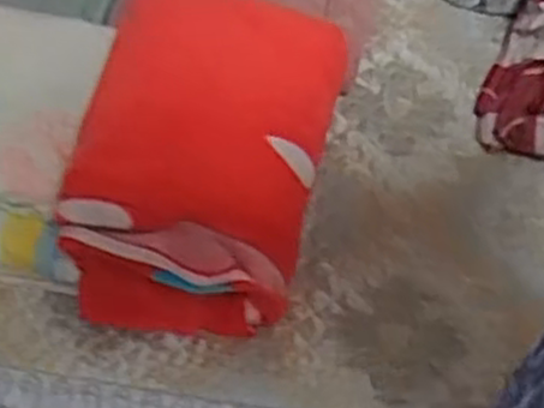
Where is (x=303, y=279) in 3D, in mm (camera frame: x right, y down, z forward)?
(36, 86, 1072)

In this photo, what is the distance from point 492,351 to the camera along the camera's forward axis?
1.013 m

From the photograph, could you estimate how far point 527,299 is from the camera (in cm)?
105.7

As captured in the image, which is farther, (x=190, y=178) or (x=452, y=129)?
(x=452, y=129)

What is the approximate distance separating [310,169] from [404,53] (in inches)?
13.39

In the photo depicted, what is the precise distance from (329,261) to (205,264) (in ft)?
0.615

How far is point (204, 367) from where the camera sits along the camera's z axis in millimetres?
1013

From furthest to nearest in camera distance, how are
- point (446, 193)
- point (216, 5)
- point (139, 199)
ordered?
point (446, 193) → point (216, 5) → point (139, 199)

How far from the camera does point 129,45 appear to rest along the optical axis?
968 mm

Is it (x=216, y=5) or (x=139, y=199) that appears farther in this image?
(x=216, y=5)

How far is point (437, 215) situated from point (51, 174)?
46.0 cm

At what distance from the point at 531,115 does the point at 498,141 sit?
2.02 inches

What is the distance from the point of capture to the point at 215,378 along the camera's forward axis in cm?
100.7

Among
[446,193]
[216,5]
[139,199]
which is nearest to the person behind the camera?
[139,199]

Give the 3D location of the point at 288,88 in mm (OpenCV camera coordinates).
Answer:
(19, -134, 1063)

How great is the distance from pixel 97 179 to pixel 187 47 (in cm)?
18.0

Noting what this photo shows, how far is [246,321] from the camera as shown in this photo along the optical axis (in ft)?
3.241

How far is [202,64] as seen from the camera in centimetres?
100.3

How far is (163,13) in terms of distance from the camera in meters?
0.996

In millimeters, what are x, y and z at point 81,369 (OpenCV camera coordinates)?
(-206, 178, 1011)

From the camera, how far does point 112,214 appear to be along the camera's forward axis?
3.049 feet

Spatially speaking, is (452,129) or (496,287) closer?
(496,287)

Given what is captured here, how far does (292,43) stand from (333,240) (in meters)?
0.237
